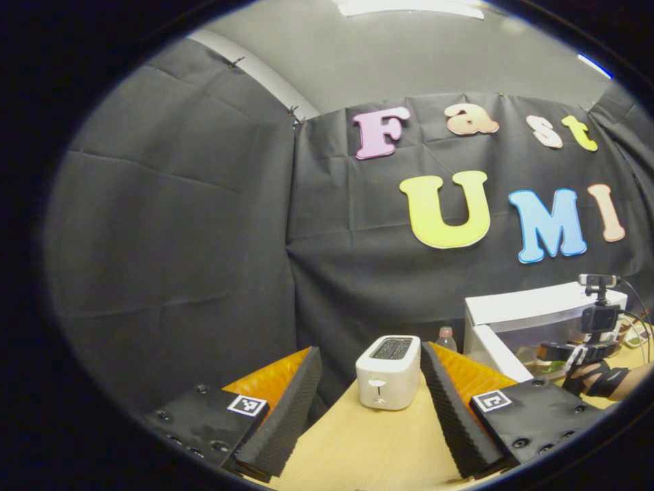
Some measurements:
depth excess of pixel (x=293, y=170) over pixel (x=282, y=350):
30.6 centimeters
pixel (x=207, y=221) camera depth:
64.3 centimeters
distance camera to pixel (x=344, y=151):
99.4 centimeters
